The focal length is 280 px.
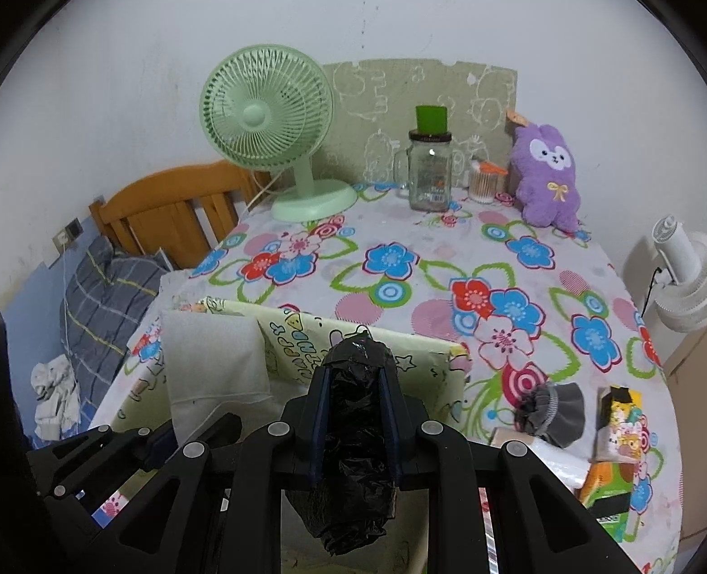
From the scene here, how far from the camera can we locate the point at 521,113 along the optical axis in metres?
0.404

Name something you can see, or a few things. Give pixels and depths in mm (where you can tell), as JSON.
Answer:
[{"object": "green desk fan", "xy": [266, 118], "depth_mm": 327}, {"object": "box", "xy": [428, 357], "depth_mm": 150}, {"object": "purple plush", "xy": [548, 172], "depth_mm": 370}, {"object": "grey fabric pouch", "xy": [552, 414], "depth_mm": 152}, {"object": "crumpled black plastic bag", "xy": [351, 447], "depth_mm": 99}, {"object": "white fan", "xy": [686, 280]}]

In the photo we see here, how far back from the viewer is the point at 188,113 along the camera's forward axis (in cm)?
53.0

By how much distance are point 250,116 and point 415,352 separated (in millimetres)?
375

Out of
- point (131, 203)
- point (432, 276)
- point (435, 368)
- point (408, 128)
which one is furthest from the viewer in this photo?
point (131, 203)

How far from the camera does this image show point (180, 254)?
0.846m

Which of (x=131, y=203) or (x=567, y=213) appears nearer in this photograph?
(x=567, y=213)

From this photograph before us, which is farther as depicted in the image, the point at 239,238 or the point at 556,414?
the point at 239,238

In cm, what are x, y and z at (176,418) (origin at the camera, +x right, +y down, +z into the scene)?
(-8.8, 6.4, 10.6)

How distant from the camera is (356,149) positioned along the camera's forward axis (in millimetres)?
557

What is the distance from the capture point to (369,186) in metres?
0.580

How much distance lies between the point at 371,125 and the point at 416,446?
587 millimetres

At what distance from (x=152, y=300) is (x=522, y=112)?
1.075 m

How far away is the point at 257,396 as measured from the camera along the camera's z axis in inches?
5.75

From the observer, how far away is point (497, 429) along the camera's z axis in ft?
0.591

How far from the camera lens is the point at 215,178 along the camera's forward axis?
2.050 ft

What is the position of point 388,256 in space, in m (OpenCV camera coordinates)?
(0.048, -0.042, 0.377)

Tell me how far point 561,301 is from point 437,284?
0.548 ft
